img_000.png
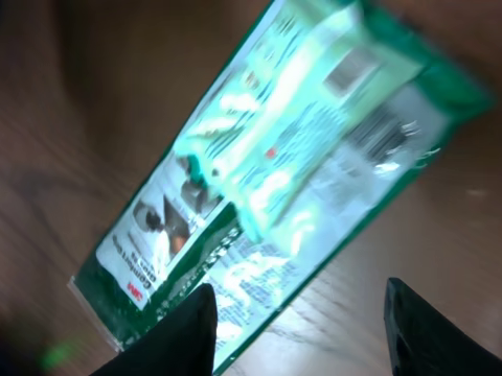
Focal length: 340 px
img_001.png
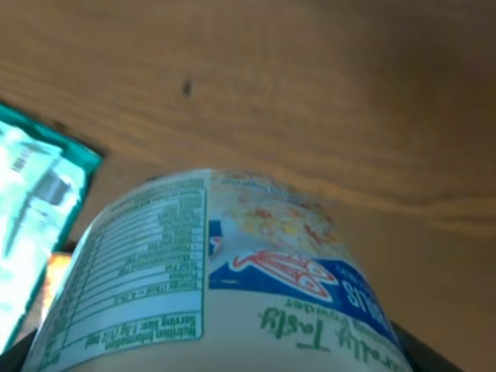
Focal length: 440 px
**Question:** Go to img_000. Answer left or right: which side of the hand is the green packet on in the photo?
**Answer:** right

